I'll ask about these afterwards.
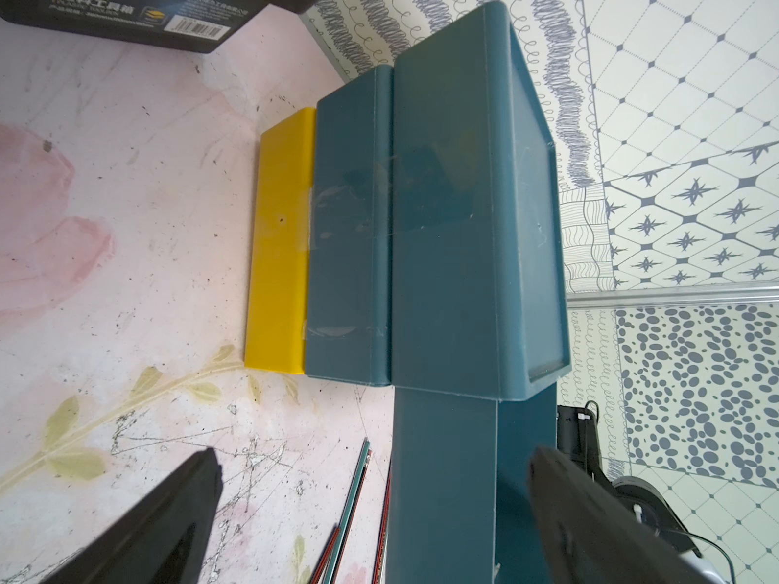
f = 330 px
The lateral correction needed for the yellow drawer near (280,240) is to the left.
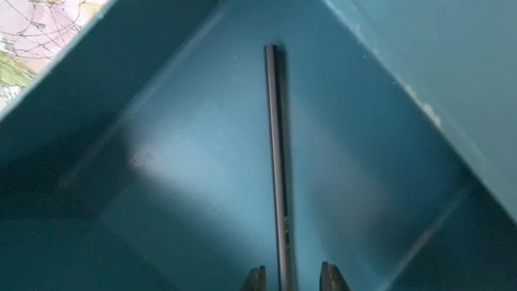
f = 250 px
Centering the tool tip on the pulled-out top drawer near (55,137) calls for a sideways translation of 0.100 m left.
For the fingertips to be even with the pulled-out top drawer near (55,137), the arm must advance 0.030 m.
